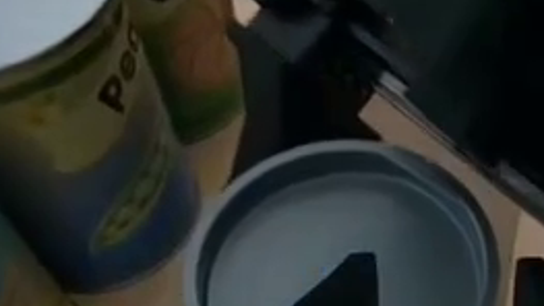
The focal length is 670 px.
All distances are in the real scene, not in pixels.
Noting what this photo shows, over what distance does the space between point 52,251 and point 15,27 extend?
0.071 metres

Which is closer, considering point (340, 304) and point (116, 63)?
point (340, 304)

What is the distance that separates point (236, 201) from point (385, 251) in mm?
35

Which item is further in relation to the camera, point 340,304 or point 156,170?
point 156,170

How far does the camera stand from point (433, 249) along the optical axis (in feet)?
0.459

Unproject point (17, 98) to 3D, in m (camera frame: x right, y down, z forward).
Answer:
(-0.061, -0.013, 0.179)

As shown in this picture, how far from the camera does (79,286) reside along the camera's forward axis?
23.8 cm

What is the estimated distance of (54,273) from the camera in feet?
0.772

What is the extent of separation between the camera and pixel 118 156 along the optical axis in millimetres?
209

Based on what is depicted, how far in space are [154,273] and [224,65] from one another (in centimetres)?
8.4

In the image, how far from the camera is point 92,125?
0.643ft

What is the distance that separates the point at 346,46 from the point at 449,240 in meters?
0.059

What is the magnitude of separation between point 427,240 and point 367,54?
0.055 m

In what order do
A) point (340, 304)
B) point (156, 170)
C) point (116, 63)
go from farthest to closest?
1. point (156, 170)
2. point (116, 63)
3. point (340, 304)

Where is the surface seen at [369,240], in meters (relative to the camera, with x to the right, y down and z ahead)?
(0.022, 0.019, 0.145)

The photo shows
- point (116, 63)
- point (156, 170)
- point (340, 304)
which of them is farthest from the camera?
point (156, 170)

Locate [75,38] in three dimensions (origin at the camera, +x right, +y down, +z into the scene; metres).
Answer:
(-0.048, -0.029, 0.182)

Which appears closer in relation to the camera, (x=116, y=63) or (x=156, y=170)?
(x=116, y=63)

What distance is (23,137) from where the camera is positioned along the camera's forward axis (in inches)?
7.38

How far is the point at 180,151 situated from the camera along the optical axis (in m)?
0.246

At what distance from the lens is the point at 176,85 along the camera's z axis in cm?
26.2

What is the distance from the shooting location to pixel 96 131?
0.198 meters

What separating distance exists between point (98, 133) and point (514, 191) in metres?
0.116
